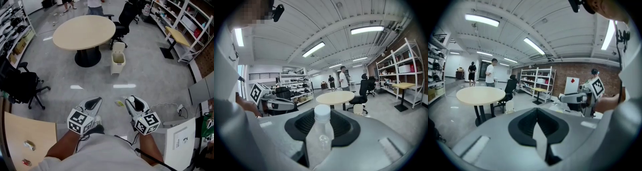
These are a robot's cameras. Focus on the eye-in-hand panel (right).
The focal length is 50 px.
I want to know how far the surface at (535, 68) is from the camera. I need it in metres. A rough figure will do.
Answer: 3.99 m
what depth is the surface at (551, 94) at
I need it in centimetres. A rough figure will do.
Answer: 289 cm
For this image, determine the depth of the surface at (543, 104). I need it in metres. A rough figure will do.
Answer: 2.33 m
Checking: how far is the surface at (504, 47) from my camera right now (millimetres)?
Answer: 2126 mm
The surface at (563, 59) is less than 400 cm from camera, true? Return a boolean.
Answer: True
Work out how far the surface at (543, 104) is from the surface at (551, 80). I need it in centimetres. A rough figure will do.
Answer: 149 cm
